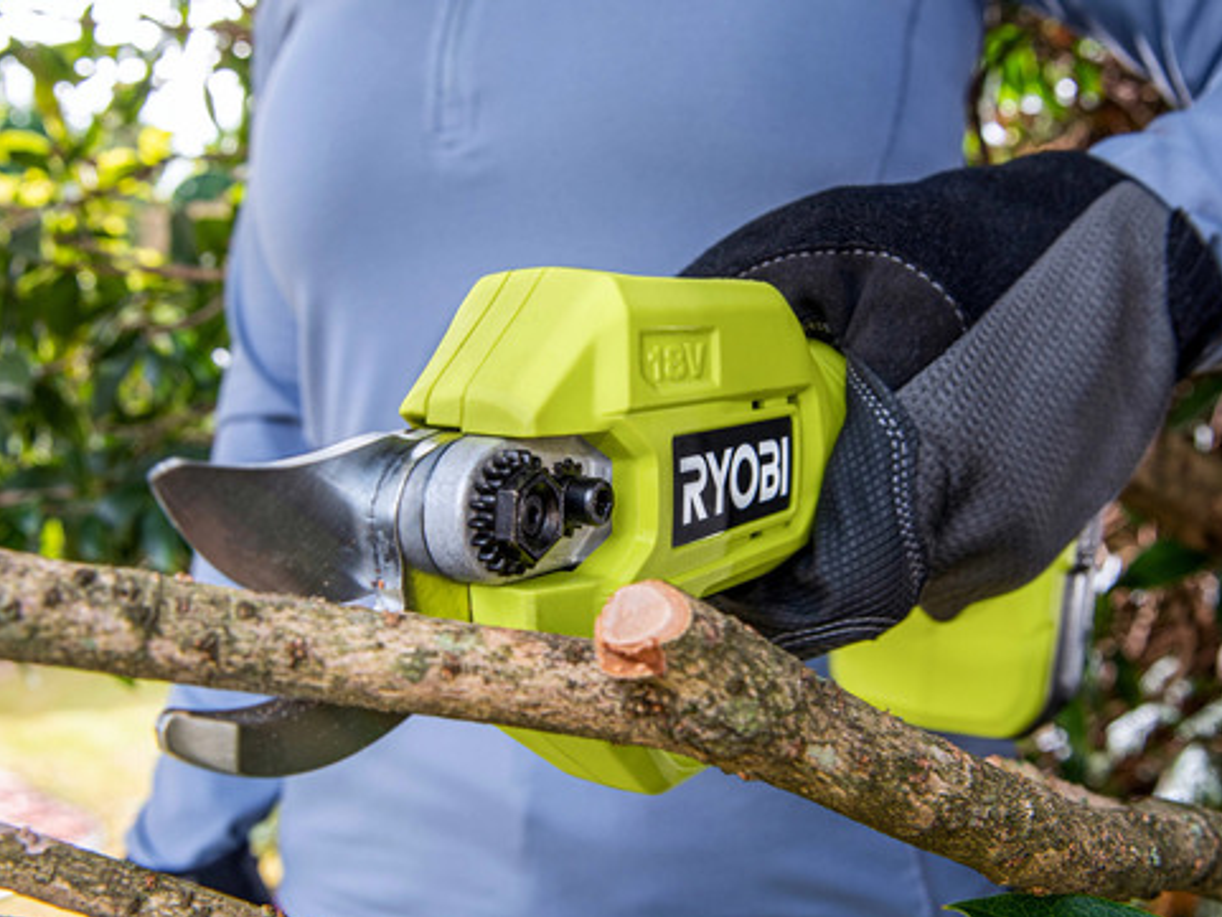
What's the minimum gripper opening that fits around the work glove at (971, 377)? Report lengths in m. Probably around 0.124 m.
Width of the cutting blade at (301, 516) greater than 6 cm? no
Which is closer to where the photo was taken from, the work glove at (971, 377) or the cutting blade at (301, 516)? The cutting blade, it seems.
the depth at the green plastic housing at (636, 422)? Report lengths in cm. 36.2 cm, roughly.
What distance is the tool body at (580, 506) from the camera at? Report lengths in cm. It's roughly 35.2 cm from the lens.
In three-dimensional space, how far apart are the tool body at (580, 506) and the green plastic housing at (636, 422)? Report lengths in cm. Best guess: 2.5 cm.
